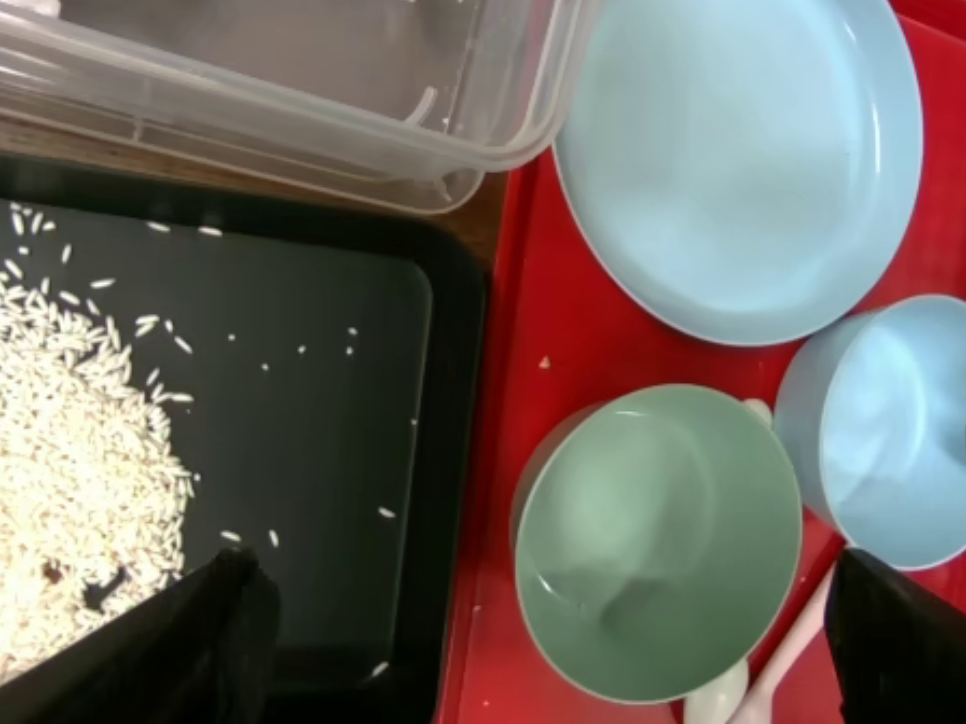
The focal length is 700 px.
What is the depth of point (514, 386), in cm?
28.2
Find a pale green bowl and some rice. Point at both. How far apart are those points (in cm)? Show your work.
Pale green bowl: at (660, 498), depth: about 30.5 cm
Rice: at (26, 483), depth: about 22.4 cm
Offset across the image: about 21.8 cm
Depth offset = 30.5 - 22.4 = 8.1 cm
Straight-line distance = sqrt(offset across the image^2 + depth offset^2) = sqrt(21.8^2 + 8.1^2) = 23.3 cm
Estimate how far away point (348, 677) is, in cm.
26.6
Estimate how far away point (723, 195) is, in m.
0.31
